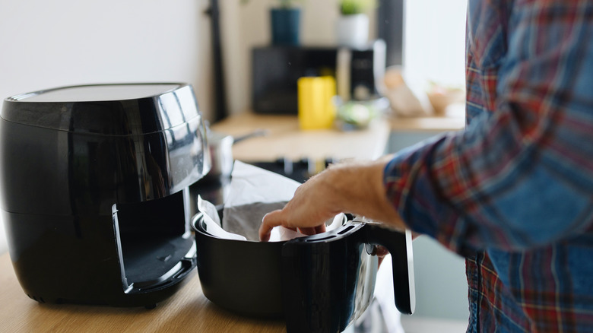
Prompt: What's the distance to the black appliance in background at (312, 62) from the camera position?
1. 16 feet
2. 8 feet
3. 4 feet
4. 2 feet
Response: 2.

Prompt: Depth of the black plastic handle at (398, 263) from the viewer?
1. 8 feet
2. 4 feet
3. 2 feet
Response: 2.

